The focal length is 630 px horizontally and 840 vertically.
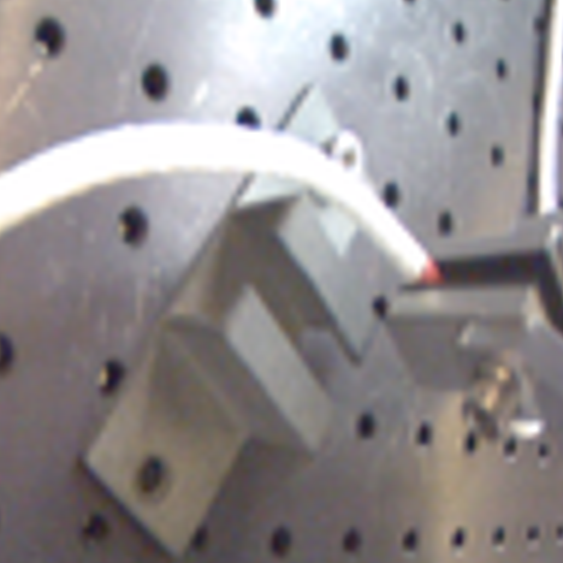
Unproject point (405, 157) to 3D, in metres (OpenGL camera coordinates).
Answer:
(0.035, 0.027, -0.174)

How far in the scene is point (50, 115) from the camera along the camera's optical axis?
0.379 feet

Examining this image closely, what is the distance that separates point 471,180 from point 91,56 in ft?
0.404

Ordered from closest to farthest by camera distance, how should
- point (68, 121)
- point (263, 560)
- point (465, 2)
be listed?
1. point (68, 121)
2. point (263, 560)
3. point (465, 2)

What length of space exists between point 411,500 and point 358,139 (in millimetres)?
80

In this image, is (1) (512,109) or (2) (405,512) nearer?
(2) (405,512)

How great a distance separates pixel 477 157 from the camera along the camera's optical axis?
195 mm

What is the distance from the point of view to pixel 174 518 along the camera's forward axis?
128 millimetres

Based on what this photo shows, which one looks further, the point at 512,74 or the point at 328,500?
the point at 512,74

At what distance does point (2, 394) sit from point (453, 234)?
134 millimetres

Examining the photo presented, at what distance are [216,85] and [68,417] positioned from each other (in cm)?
6.3

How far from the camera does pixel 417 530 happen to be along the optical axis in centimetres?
17.9

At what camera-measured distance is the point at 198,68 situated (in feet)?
0.443

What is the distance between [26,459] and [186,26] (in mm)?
77

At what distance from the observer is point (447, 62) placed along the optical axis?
0.186 metres

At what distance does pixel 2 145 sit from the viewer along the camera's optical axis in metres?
0.110

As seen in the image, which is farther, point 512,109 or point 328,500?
point 512,109

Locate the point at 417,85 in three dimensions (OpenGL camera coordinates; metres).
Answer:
(0.040, 0.044, -0.178)

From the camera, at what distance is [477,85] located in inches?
7.68

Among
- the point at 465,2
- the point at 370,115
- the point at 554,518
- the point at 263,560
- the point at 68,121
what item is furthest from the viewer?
the point at 554,518

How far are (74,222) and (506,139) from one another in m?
0.150

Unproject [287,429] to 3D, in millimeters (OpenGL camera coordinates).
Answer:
(1, -21, -118)

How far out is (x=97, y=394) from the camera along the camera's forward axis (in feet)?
0.401
